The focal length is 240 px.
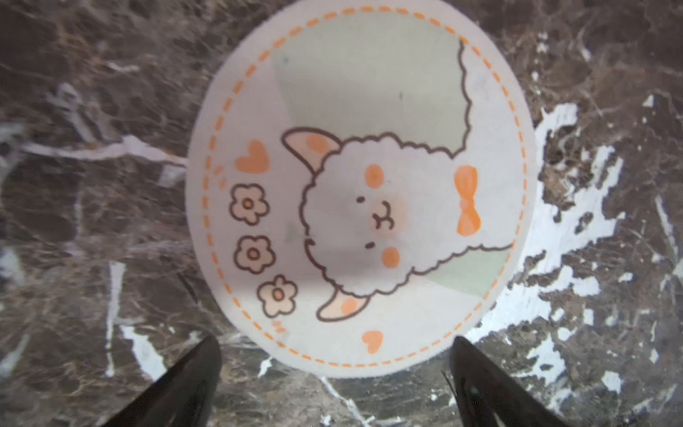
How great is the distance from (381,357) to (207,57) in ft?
0.531

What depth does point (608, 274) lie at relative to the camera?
15.7 cm

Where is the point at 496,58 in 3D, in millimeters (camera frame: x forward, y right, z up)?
(114, 77, 69)

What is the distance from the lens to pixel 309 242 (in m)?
0.115

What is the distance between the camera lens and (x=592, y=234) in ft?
0.486

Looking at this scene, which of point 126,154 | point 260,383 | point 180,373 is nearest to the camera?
point 180,373

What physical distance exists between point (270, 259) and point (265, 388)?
70mm

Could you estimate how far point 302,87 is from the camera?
0.334 feet

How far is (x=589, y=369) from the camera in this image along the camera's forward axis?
172 mm

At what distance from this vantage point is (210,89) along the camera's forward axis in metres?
0.096

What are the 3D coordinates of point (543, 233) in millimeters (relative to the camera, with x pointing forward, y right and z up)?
(142, 123, -12)

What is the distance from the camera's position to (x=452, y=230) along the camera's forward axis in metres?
0.128

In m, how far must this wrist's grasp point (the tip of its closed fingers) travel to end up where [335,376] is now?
0.053

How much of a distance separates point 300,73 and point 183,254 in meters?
0.090

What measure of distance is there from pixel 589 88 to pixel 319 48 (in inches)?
5.73

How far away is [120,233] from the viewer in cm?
10.2

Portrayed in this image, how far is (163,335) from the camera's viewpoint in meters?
0.113

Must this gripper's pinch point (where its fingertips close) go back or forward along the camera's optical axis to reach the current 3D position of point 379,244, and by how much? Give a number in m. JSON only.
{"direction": "forward", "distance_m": 0.027}

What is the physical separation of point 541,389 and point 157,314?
0.246m

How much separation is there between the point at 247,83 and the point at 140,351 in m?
0.125

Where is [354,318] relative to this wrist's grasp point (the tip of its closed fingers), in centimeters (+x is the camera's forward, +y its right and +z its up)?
(3.3, 1.0, -0.3)

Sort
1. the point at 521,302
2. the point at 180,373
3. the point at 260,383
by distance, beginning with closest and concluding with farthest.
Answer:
the point at 180,373, the point at 260,383, the point at 521,302

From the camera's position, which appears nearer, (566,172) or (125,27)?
(125,27)

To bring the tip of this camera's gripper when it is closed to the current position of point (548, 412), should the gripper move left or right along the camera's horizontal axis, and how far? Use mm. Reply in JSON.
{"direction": "right", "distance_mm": 54}

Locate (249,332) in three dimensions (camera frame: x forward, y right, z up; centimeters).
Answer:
(11.8, -4.3, -5.6)

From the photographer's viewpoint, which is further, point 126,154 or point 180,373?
point 126,154

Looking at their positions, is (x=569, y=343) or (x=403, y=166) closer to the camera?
(x=403, y=166)
